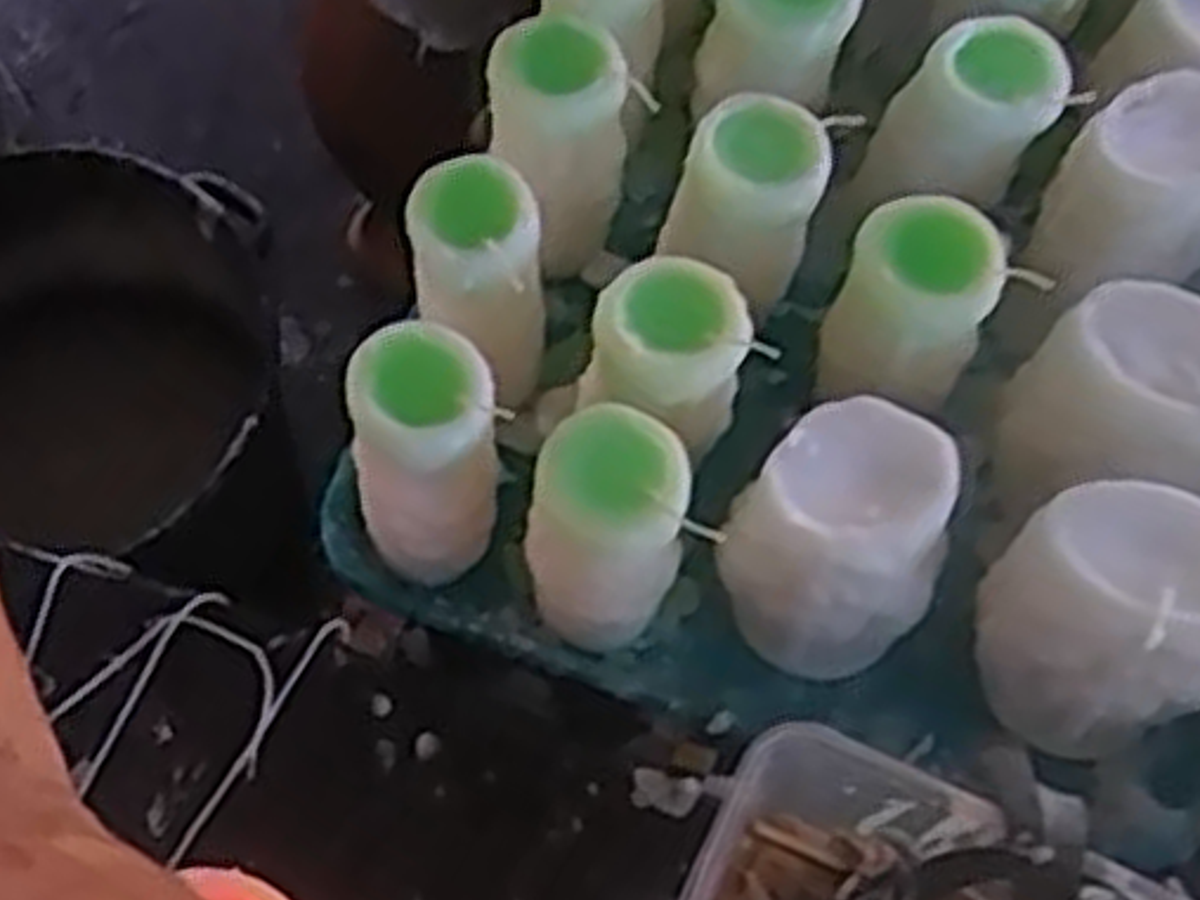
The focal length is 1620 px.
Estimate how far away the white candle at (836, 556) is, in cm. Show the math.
Edges: (836, 401), (836, 680)
Actual size ≈ 10.2 cm
Size in the image = 680 - 401 = 279 px
Depth = focal length × actual size / size in the image = 1620 × 10.2 / 279 = 59.2 cm
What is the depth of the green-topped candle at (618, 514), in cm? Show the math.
Edges: (625, 405), (586, 651)
Actual size ≈ 9.1 cm
Size in the image = √((625 - 586)² + (651 - 405)²) = 249 px
Depth = focal length × actual size / size in the image = 1620 × 9.1 / 249 = 59.2 cm
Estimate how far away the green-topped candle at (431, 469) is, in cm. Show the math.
Edges: (409, 319), (436, 588)
Actual size ≈ 10.1 cm
Size in the image = √((436 - 409)² + (588 - 319)²) = 270 px
Depth = focal length × actual size / size in the image = 1620 × 10.1 / 270 = 60.6 cm
